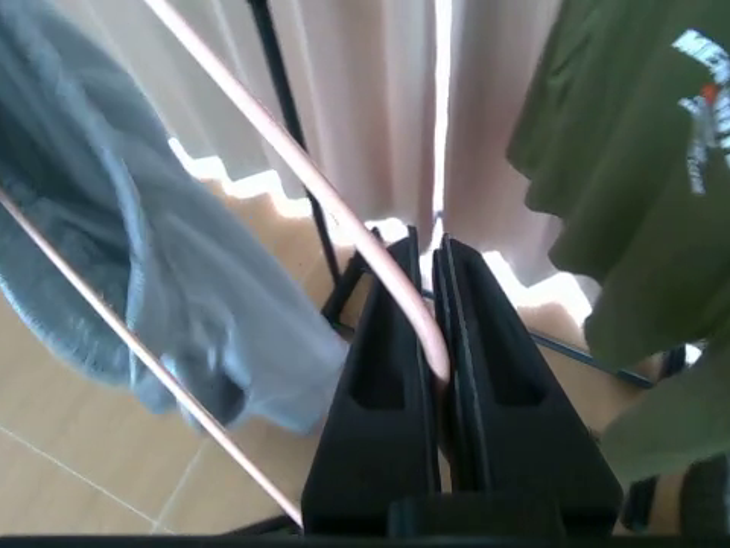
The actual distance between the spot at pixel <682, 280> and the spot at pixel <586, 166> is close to 0.151 metres.
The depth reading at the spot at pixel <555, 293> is 1.071 metres.
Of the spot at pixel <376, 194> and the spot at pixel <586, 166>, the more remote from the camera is the spot at pixel <376, 194>.
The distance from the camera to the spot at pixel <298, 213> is 1.262 metres.
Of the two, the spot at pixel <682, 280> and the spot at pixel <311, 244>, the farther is the spot at pixel <311, 244>.
